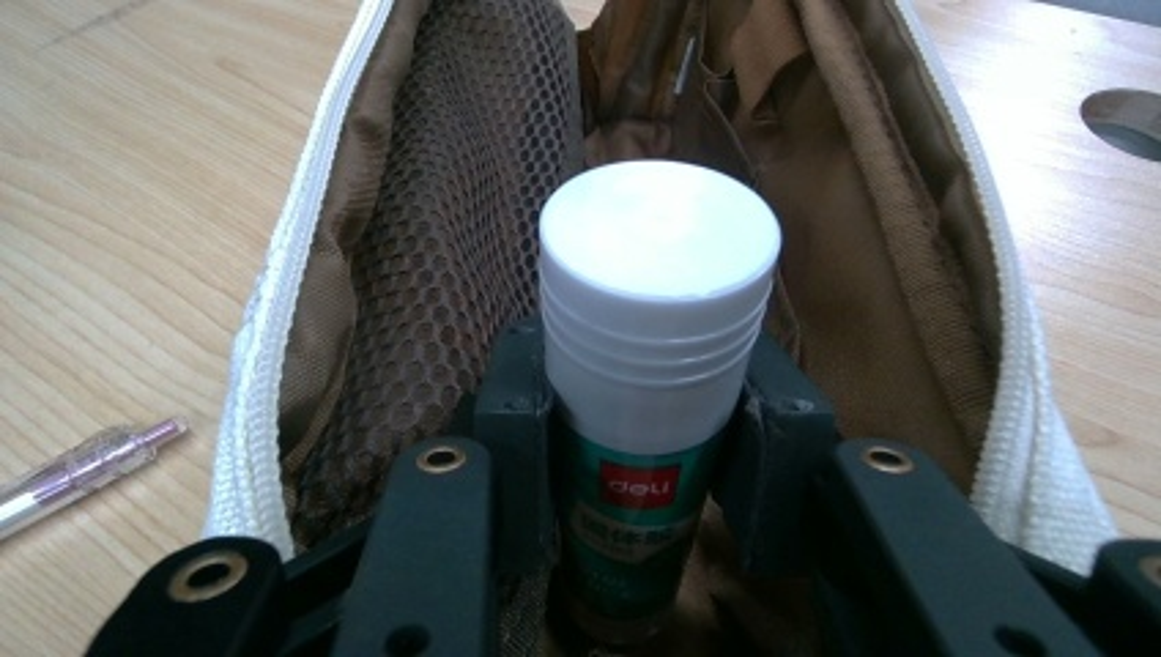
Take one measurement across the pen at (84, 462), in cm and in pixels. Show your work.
Actual size ≈ 1.4 cm
Endpoints: (76, 447), (98, 488)
Apparent size = sqrt((98 - 76)^2 + (488 - 447)^2) = 47 px
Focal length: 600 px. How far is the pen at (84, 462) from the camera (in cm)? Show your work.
Depth = focal length * actual size / apparent size = 600 * 1.4 / 47 = 17.9 cm
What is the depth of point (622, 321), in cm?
6.4
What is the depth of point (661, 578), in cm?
9.6
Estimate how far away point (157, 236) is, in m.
0.226
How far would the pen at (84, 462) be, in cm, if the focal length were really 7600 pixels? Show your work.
Depth = focal length * actual size / apparent size = 7600 * 1.4 / 47 = 226.4 cm
